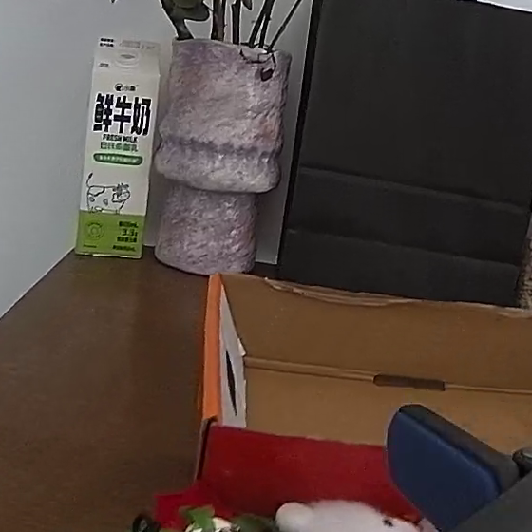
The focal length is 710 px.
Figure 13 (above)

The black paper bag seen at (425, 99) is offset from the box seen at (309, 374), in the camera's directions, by 15 centimeters right, 24 centimeters up and 15 centimeters forward.
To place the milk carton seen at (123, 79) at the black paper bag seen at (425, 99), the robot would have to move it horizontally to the right in the image.
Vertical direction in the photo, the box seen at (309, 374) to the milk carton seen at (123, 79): up.
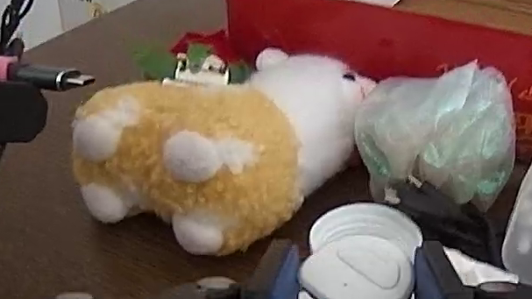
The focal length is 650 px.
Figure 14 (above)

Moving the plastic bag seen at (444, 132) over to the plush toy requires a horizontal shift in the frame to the left.
